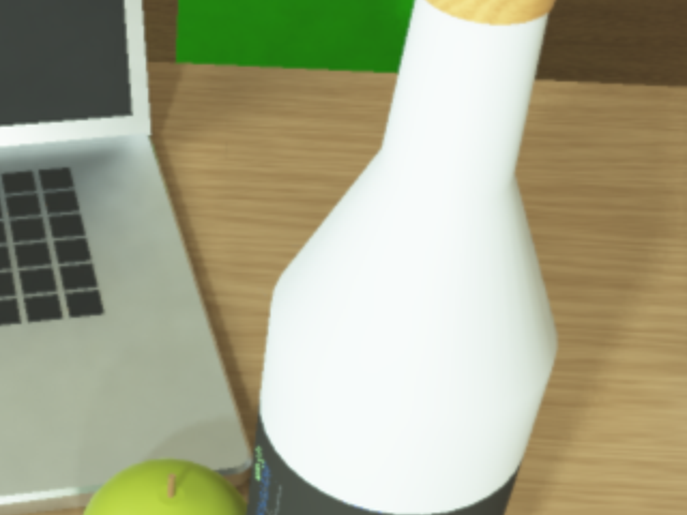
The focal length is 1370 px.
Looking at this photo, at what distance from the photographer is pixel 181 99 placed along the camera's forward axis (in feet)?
2.528

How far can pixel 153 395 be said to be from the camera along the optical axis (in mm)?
576

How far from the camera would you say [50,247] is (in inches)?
25.25

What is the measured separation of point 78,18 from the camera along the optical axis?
69.9 cm

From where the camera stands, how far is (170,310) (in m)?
0.618
